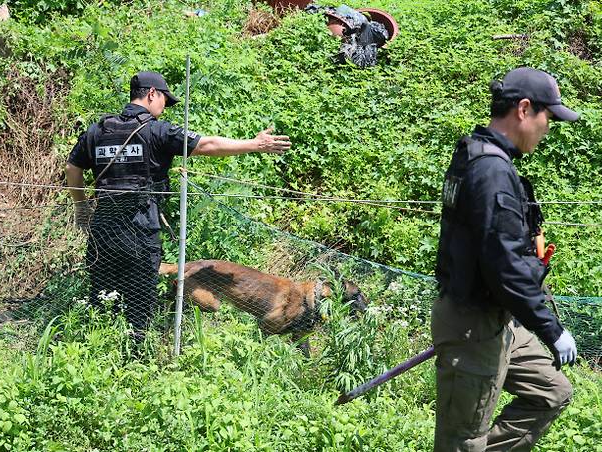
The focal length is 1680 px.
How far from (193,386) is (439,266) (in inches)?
87.6

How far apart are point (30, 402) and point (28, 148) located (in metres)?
8.04

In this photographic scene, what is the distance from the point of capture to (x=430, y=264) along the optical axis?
1460 centimetres

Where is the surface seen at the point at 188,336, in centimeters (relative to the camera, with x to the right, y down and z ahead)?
(-72, 71, 1078)

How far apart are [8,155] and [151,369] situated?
754cm

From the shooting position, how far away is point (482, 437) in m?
7.47

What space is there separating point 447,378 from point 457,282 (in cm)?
57

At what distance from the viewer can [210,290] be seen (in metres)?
11.6

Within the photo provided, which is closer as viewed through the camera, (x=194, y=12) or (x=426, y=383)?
(x=426, y=383)

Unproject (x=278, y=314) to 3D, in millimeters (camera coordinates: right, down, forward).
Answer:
(-154, 608, 11555)

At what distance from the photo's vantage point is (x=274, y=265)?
12.8 meters

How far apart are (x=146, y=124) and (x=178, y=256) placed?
3.27 feet

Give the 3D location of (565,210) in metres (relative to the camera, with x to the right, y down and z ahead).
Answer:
(2.38, -0.14, 15.18)

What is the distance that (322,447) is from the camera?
28.7 ft

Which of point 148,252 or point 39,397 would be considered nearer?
point 39,397

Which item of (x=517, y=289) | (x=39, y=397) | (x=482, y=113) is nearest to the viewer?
(x=517, y=289)

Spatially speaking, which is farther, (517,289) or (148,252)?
(148,252)

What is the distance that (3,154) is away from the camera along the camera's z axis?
16.8 m

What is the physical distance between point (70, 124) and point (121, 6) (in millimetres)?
4194

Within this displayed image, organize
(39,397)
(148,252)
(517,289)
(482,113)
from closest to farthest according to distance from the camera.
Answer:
(517,289)
(39,397)
(148,252)
(482,113)

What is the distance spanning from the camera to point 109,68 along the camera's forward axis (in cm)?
1482

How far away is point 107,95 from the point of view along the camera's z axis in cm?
1490

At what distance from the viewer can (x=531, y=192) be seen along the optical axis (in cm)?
751
